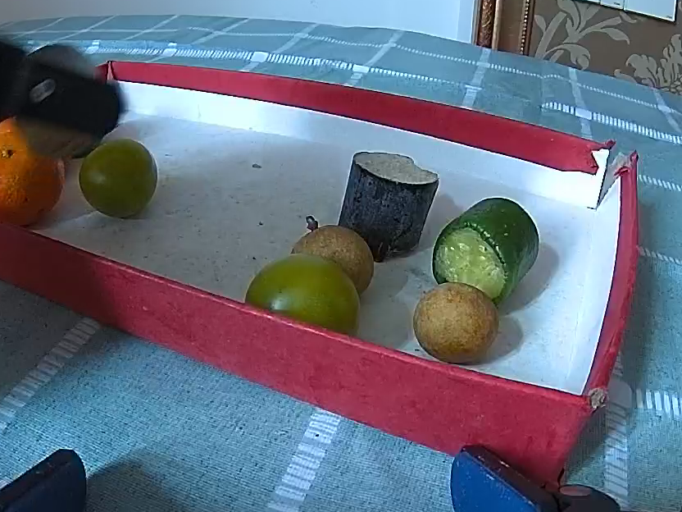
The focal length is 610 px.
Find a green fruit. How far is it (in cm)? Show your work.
Pixel: (118, 177)
Edge pixels: (108, 216), (127, 139)
Span in the image = √((127 − 108)² + (216 − 139)²) = 79 px
Actual span ≈ 3.4 cm
Depth = focal length × actual span ÷ span in the image = 610 × 3.4 ÷ 79 = 26.3 cm
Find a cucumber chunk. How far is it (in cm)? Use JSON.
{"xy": [487, 247], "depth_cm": 19.7}
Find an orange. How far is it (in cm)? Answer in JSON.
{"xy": [15, 184], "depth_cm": 23.9}
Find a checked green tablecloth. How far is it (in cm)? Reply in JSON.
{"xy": [194, 446], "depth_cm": 16.6}
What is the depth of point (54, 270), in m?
0.20
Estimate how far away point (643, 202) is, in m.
0.29
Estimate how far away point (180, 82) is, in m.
0.35
